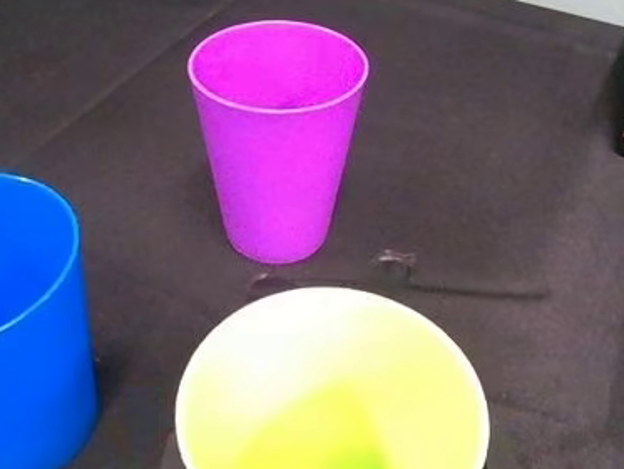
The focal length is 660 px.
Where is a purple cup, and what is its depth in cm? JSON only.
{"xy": [276, 82], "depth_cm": 27.1}
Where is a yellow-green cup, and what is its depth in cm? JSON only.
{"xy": [332, 422], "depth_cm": 17.5}
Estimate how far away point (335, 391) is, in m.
0.171
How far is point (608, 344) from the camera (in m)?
0.250
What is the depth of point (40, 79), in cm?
37.4
